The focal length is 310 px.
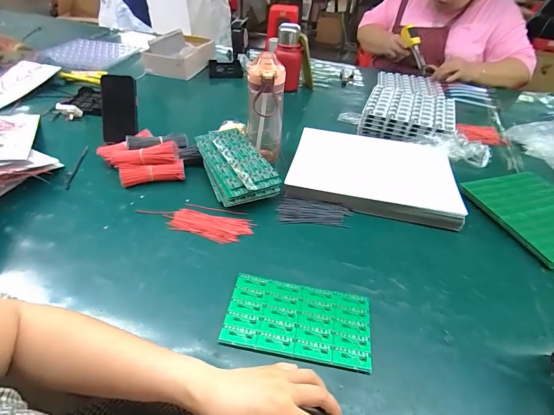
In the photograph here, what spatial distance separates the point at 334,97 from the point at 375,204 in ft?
1.752

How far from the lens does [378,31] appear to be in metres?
1.244

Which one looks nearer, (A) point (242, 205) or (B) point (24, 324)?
(B) point (24, 324)

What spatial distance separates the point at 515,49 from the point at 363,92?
0.564 metres

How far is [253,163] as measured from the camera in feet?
2.029

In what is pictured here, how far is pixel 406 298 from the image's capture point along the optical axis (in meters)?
0.465

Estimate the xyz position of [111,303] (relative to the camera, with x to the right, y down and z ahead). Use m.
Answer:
(-0.226, 0.131, 0.429)

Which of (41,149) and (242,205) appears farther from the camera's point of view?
(41,149)

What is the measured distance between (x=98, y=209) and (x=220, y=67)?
738 mm

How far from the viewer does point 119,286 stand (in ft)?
1.468

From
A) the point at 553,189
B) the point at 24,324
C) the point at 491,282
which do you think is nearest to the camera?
the point at 24,324

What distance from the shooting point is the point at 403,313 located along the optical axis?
0.445m

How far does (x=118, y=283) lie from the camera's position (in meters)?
0.450

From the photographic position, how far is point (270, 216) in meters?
0.576

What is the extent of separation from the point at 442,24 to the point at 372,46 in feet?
0.838

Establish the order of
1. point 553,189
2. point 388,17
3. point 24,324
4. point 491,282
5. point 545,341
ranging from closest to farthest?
point 24,324
point 545,341
point 491,282
point 553,189
point 388,17

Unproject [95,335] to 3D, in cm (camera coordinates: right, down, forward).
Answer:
(-18.7, 13.2, 32.5)

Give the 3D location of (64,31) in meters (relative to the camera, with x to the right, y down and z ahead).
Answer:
(-0.914, -0.759, 1.352)

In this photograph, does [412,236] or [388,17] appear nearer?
[412,236]

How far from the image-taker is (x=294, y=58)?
93.2 centimetres

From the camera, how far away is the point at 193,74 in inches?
40.00

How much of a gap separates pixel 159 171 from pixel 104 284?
251 millimetres

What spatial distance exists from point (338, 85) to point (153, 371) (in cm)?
100.3
